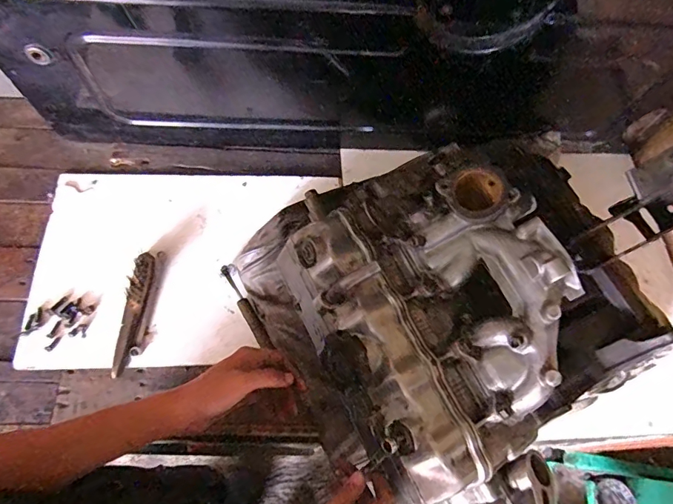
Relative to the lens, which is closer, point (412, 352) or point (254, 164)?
point (412, 352)

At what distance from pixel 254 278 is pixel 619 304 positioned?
53.0 centimetres

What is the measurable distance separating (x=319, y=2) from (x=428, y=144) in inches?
13.83

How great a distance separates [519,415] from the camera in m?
0.457

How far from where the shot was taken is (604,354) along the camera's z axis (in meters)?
0.556

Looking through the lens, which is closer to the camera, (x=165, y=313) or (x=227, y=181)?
(x=165, y=313)

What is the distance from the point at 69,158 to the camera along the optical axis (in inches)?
33.57

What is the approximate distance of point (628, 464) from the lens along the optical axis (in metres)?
1.280

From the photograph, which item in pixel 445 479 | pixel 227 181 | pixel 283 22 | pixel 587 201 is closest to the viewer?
pixel 445 479

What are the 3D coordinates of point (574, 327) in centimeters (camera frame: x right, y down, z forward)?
(31.2, 9.9, 59.1)

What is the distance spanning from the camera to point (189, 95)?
78.3 cm

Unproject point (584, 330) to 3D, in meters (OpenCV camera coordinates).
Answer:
(0.325, 0.103, 0.590)

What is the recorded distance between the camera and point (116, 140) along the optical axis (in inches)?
33.60

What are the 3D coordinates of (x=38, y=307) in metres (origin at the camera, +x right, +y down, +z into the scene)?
(-0.480, 0.090, 0.726)

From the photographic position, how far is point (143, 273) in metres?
0.742

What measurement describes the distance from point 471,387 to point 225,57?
58.8 cm

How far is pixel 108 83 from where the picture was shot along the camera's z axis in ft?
2.428

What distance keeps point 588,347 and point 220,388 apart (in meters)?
0.465

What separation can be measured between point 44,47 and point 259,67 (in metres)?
0.311

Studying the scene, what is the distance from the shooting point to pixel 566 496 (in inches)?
49.73

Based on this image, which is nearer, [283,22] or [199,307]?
[283,22]

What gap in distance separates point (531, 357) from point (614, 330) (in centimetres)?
23.3

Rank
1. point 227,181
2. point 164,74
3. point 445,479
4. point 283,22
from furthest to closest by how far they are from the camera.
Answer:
point 227,181 → point 164,74 → point 283,22 → point 445,479
